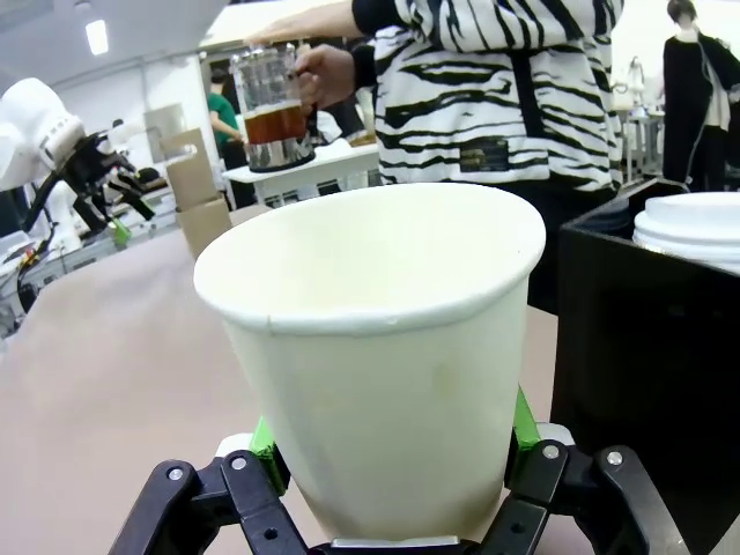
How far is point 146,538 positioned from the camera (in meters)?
0.08

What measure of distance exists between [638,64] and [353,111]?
11.405 ft

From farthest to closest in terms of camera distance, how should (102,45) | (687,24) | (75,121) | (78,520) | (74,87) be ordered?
1. (74,87)
2. (102,45)
3. (687,24)
4. (75,121)
5. (78,520)

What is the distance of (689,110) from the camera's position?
195.8cm

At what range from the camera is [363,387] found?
73 millimetres

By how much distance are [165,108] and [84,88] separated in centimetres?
137.5

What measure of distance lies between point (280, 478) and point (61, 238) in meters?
2.34

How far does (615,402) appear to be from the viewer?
14.7 centimetres

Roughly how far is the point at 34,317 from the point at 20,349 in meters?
0.15

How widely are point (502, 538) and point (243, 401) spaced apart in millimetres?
276

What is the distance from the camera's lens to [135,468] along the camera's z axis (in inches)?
10.11

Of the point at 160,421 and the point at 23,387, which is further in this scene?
the point at 23,387

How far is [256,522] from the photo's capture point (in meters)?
0.08

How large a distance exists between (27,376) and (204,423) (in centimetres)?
33.2

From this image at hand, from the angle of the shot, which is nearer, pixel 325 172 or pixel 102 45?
pixel 325 172

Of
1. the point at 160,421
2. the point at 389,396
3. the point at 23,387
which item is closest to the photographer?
the point at 389,396

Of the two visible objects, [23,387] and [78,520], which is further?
[23,387]

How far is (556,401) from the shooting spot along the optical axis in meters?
0.18

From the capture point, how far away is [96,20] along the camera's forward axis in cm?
276.2

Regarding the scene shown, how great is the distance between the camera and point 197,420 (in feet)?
1.00

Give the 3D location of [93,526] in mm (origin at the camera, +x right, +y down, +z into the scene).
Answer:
(-186, 161, 205)

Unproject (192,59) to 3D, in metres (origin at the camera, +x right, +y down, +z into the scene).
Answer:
(-2.783, -3.556, 5.522)

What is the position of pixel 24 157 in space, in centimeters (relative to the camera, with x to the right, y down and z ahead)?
(-53.1, -19.8, 46.7)
